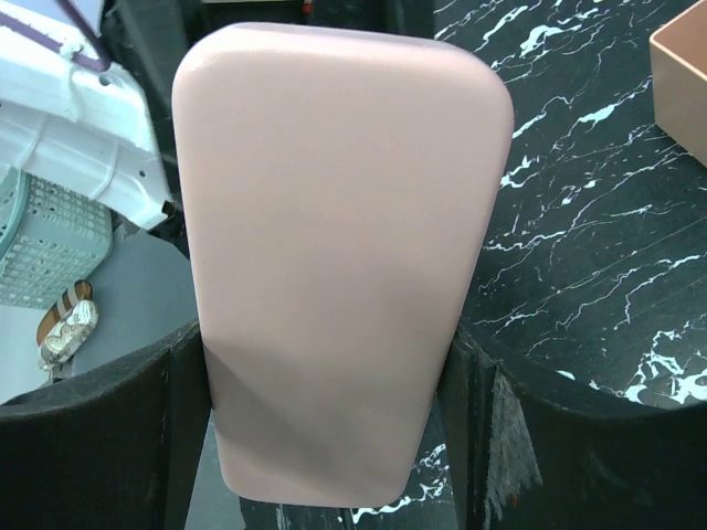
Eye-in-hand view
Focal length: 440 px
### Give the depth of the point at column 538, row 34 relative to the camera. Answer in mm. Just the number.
441

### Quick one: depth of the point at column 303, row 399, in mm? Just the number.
128

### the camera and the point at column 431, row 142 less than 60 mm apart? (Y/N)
N

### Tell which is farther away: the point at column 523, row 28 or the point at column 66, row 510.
point at column 523, row 28

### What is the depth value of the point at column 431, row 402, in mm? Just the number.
131

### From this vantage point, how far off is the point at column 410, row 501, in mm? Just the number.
346

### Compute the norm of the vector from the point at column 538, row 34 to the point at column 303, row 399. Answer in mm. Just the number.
466

